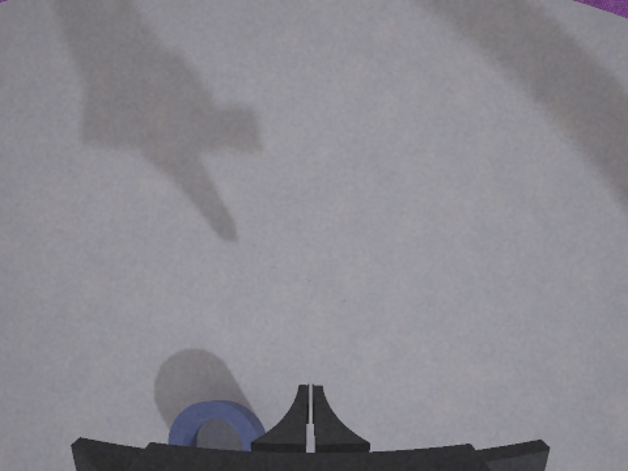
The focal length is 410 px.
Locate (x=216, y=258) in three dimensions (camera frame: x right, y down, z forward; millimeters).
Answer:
(-57, 13, 238)

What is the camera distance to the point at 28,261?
0.253 metres

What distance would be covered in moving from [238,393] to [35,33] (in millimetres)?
450

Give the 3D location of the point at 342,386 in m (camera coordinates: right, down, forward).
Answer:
(0.015, 0.079, 0.205)

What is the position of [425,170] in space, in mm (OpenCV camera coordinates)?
(68, -40, 244)

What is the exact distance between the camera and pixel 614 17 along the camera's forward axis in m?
0.283

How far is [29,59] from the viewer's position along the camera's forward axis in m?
0.342

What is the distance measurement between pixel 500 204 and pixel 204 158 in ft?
0.624

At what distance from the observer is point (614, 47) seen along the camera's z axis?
269 mm

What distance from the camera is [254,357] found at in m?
0.215

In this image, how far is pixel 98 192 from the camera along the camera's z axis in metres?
0.265

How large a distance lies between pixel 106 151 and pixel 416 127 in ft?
0.731

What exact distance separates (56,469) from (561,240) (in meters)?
0.347

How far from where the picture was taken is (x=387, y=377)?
204 mm

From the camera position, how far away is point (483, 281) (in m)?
0.216

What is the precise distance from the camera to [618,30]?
276mm
